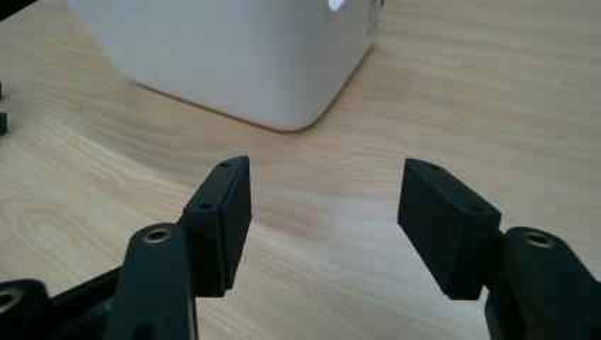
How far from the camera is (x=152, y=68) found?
27.2 cm

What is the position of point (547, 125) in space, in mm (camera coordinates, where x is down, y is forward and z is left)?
(-33, 229, -186)

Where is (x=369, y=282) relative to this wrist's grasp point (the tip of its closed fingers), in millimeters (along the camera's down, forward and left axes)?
(60, 68, -32)

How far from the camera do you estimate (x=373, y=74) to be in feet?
0.947

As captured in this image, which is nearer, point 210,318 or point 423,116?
point 210,318

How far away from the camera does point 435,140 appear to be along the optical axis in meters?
0.234

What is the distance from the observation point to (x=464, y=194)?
7.9 cm

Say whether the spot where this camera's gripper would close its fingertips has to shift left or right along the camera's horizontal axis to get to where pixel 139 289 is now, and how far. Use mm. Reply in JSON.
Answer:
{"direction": "left", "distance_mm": 37}

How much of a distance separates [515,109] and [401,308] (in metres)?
0.183

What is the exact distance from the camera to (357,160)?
23.4 centimetres

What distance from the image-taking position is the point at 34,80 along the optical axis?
372 millimetres

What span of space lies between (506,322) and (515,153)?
0.193 m

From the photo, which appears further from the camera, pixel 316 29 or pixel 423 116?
pixel 423 116

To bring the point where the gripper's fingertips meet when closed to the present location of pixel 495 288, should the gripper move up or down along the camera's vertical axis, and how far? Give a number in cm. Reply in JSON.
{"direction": "down", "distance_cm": 2.1}

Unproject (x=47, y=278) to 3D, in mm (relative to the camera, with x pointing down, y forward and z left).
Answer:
(76, 213, 176)

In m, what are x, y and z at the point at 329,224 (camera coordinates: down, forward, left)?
(0.037, 0.206, -0.020)

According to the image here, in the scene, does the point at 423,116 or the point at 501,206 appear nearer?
the point at 501,206

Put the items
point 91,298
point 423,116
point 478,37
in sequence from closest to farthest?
point 91,298 < point 423,116 < point 478,37

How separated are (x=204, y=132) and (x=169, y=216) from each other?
0.083m

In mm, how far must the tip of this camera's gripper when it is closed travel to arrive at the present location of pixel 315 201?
107

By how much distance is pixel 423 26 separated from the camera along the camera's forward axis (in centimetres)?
32.4

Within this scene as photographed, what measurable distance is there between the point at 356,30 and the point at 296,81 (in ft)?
0.254

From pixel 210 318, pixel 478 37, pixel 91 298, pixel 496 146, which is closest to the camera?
pixel 91 298

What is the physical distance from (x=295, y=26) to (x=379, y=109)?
114 mm

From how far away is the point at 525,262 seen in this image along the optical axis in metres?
0.061

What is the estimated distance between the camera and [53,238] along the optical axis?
232 mm

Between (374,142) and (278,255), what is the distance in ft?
0.374
